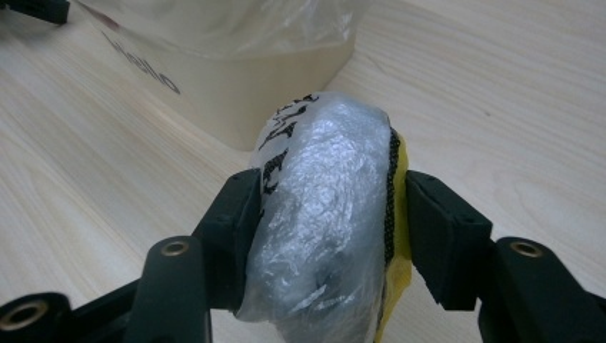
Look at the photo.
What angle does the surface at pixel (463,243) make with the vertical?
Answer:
44°
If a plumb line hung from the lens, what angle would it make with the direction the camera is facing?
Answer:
27°
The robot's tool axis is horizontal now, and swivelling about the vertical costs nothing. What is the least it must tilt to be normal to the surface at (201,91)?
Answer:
4°
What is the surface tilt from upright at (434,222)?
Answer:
7°
